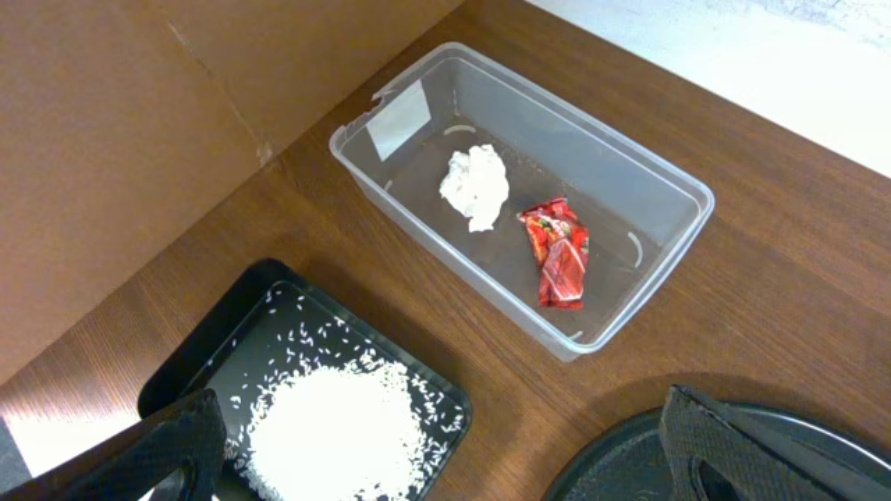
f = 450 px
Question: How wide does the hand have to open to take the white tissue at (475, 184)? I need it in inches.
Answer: 2.8

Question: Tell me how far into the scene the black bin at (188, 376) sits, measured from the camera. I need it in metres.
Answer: 0.437

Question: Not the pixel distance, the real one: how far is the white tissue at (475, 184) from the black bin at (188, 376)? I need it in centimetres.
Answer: 34.5

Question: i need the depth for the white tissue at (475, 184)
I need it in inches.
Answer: 19.0

